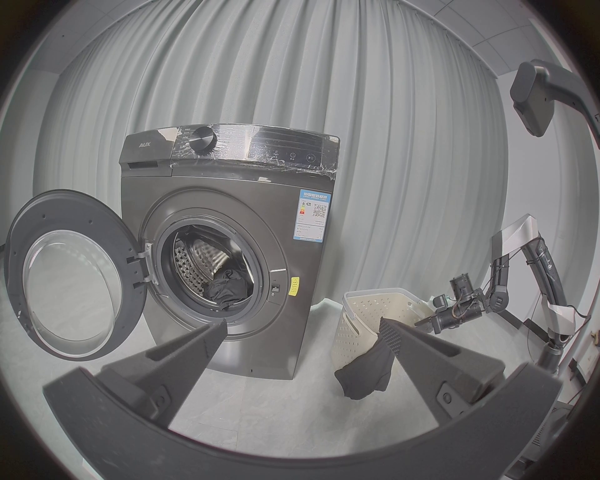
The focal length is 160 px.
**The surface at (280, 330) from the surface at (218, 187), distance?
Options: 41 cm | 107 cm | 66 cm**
41 cm

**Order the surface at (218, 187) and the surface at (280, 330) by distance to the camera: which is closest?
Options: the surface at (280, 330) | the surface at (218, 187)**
the surface at (218, 187)

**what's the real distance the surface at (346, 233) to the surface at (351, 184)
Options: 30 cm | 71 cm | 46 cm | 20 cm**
30 cm

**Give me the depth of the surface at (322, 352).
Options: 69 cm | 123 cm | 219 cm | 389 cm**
69 cm

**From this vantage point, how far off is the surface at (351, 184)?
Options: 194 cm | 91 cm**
91 cm

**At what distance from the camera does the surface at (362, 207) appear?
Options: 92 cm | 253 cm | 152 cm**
92 cm

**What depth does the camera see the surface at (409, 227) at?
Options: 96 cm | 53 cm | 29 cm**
96 cm

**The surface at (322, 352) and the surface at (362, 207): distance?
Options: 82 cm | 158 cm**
82 cm

